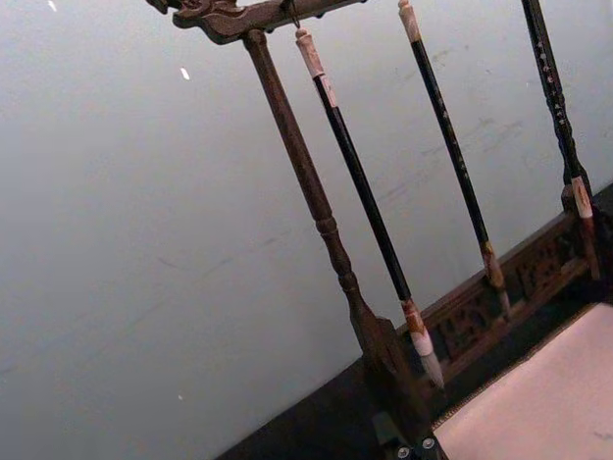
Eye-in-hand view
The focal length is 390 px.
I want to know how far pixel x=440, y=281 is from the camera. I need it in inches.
18.5 inches
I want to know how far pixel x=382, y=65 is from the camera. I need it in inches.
15.6 inches
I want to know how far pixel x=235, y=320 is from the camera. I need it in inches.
15.2 inches
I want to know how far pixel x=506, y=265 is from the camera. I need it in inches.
10.6 inches
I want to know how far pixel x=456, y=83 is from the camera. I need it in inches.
17.0 inches
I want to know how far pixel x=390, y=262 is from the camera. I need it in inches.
9.3 inches
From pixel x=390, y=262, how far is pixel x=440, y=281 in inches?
10.3 inches
